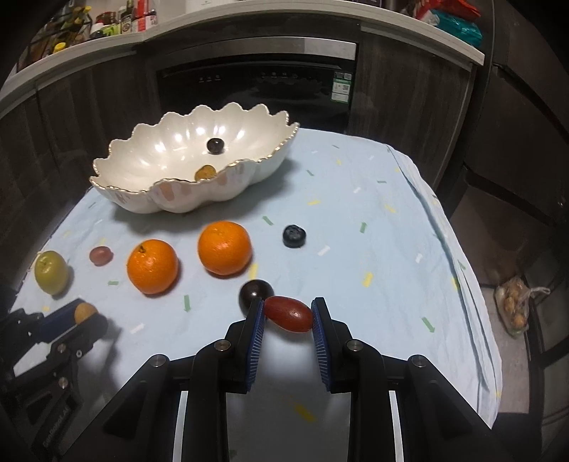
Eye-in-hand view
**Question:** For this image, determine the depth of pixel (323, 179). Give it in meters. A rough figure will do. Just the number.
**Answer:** 0.27

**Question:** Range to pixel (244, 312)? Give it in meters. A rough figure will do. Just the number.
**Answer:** 0.14

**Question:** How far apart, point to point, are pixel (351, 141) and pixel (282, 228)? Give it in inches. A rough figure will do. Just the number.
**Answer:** 11

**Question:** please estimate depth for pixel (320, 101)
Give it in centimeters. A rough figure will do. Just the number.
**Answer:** 47

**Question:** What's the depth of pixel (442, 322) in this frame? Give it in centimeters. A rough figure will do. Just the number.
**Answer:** 14

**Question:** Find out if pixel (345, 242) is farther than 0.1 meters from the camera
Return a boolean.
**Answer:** true

